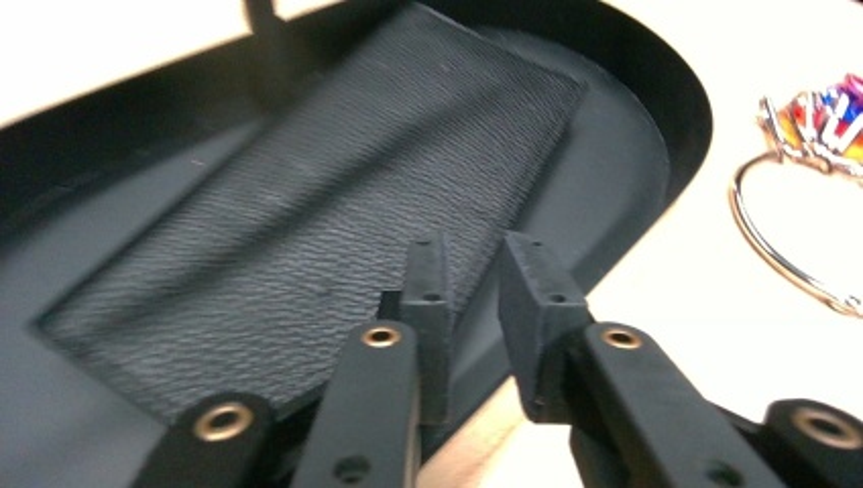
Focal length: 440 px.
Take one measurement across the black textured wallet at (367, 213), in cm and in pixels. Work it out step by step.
Actual span ≈ 18.9 cm
Endpoints: (143, 406), (539, 67)
Span in pixels = √((539 − 143)² + (406 − 67)²) = 521 px
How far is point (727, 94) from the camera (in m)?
0.236
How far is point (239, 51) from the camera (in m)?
0.166
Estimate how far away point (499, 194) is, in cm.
16.1
